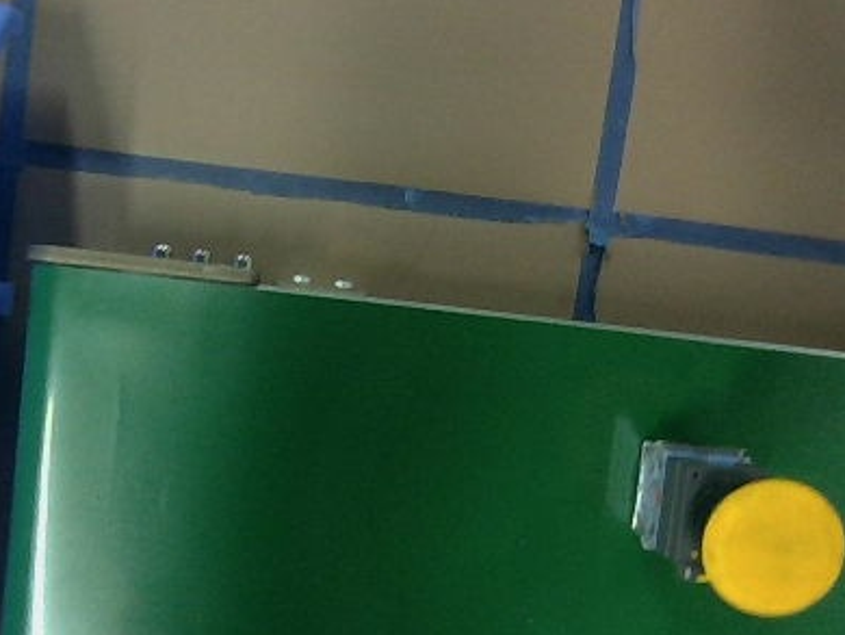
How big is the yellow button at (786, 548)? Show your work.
Physical size ≈ 4.0 cm
Edge pixels: (703, 548), (843, 548)
Size in the image = 843 - 703 = 140 px
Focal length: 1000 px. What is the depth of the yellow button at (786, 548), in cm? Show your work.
Depth = focal length * physical size / size in the image = 1000 * 4.0 / 140 = 28.6 cm
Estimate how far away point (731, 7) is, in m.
0.406
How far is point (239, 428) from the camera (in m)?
0.346
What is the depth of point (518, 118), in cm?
41.0
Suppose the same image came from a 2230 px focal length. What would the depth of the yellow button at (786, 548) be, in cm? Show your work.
Depth = focal length * physical size / size in the image = 2230 * 4.0 / 140 = 63.7 cm
